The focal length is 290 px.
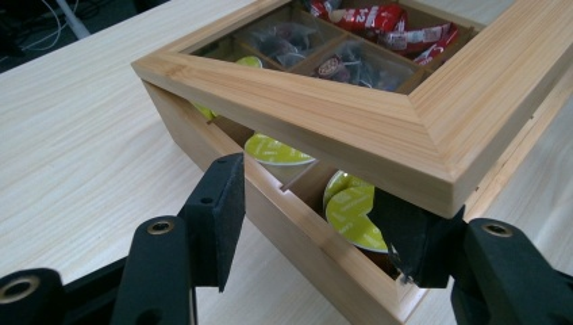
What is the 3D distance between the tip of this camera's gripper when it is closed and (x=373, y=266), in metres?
0.050

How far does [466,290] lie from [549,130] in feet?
0.911

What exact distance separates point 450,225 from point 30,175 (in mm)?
335

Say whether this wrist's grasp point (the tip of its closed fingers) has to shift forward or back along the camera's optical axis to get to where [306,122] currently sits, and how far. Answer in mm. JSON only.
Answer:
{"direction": "back", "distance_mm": 29}

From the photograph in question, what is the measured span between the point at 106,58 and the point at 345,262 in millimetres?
392

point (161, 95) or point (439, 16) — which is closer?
point (161, 95)

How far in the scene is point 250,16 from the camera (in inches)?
10.10

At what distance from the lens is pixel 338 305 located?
17.7 cm

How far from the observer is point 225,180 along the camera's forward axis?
0.274 ft

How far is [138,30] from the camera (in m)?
0.408

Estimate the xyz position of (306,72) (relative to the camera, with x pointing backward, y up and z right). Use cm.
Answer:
(-22.2, 6.8, 1.5)

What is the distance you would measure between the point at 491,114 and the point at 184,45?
0.726ft

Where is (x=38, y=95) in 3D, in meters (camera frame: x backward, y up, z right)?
(-0.333, 0.077, -0.284)

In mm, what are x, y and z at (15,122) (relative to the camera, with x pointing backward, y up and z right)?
(-309, 43, -287)

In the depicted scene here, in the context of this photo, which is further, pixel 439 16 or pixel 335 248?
pixel 439 16

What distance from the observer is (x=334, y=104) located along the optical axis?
0.088m

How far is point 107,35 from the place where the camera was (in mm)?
405

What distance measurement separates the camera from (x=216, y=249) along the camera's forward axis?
73 mm

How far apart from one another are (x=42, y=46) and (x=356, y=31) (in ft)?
6.491

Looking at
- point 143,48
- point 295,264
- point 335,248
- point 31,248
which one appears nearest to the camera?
point 335,248

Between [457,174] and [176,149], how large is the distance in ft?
0.832

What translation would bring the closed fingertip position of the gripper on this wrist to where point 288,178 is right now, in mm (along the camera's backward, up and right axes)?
(-52, -1, -8)

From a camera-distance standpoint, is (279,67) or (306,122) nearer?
(306,122)

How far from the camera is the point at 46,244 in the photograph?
8.81 inches

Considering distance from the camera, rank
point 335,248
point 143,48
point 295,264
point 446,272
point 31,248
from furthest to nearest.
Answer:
point 143,48, point 31,248, point 295,264, point 335,248, point 446,272

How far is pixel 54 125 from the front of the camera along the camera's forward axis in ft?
0.992

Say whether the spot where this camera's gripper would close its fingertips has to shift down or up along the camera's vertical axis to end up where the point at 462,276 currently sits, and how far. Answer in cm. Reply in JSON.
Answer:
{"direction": "down", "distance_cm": 2.0}
